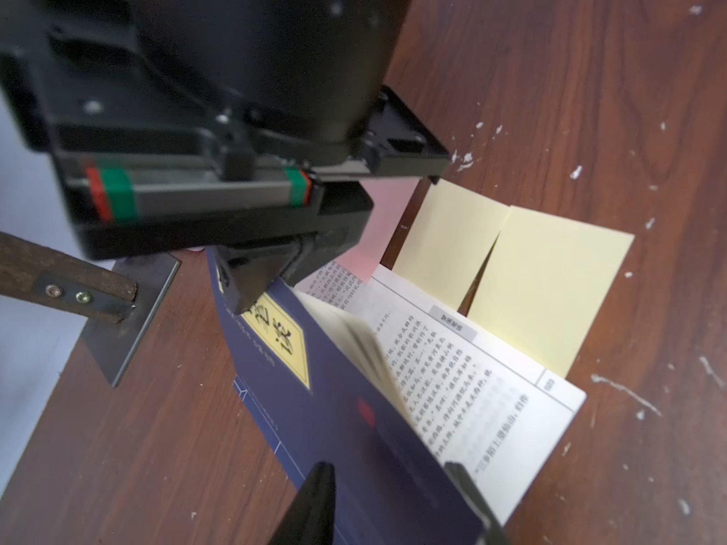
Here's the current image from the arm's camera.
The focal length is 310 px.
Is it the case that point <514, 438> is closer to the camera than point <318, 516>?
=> No
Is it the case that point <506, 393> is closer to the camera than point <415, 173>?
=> No
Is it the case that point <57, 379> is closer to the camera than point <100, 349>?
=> No
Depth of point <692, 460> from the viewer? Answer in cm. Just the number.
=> 9.9
